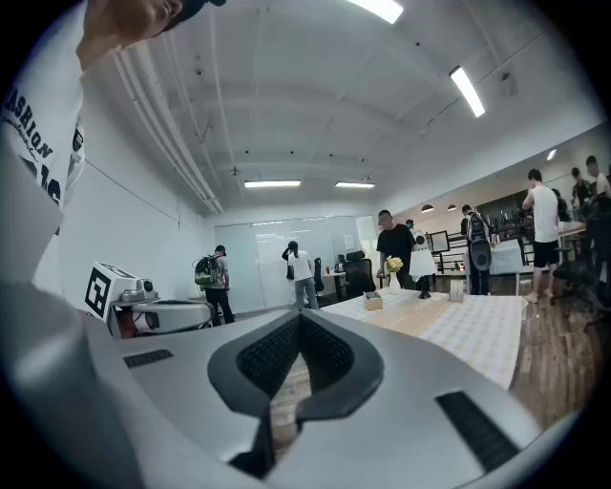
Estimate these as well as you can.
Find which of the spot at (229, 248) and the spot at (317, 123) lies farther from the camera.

the spot at (229, 248)

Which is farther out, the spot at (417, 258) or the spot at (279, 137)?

the spot at (279, 137)

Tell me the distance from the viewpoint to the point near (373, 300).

~0.94 meters

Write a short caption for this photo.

A gripper's wide-angle view of people standing around a bright, open workspace.

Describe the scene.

A fisheye view shows a bright room with white walls, a wooden floor and several people standing around. A table with a light patterned cloth holds yellow flowers and a small box. A grey gripper with dark textured fingers fills the foreground.

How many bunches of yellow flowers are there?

Just one

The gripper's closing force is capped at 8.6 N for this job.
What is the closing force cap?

8.6 N

